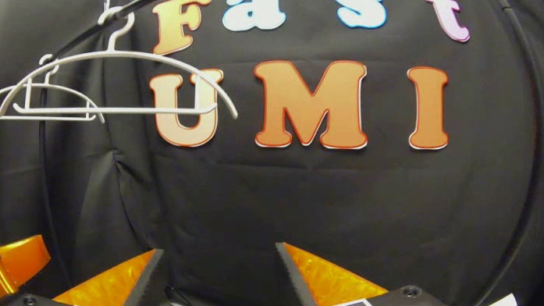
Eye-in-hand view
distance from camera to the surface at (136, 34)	92.2 cm
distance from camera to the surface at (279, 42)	79.8 cm
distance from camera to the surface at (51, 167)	74.7 cm
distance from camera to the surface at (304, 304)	8.6 cm
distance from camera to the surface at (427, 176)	76.4 cm
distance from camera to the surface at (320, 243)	87.9 cm
